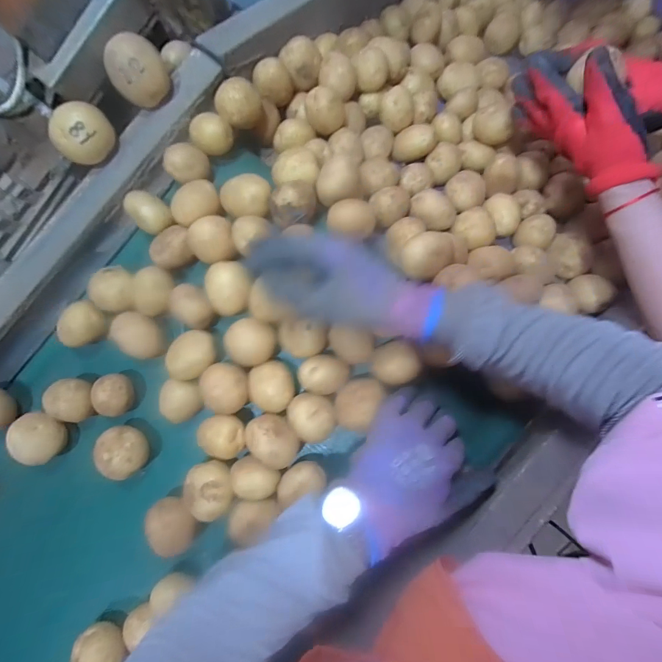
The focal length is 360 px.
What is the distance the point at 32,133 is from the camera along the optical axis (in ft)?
1.257

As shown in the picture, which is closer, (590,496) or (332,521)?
(590,496)

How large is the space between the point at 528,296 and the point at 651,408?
20.2 centimetres

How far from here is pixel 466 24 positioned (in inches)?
22.44

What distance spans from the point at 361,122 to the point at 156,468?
0.514 meters

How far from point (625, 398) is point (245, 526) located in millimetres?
345

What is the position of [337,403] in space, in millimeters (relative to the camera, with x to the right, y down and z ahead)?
(7, 74, 365)

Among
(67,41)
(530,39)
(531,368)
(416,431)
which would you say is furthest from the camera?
(530,39)

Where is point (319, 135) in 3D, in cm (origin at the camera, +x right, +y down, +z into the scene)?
(-1.4, -25.0, 45.5)

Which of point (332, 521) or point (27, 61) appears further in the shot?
point (27, 61)

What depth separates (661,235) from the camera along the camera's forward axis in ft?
1.025

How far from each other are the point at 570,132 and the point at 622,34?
1.658 feet

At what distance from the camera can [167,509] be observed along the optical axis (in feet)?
1.218

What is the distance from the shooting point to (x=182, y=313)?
1.260ft

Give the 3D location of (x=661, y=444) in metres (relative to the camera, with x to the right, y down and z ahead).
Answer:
(0.192, 0.066, 0.208)

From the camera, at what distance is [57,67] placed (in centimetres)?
35.0

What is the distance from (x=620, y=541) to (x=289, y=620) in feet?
0.736

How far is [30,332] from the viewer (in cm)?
43.1

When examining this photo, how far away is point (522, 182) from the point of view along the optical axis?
47.5cm

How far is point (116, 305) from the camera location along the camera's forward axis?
41.2 centimetres

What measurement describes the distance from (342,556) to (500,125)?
0.509m

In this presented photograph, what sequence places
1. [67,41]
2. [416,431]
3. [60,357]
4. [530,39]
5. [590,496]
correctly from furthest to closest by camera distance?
[530,39] → [60,357] → [67,41] → [416,431] → [590,496]
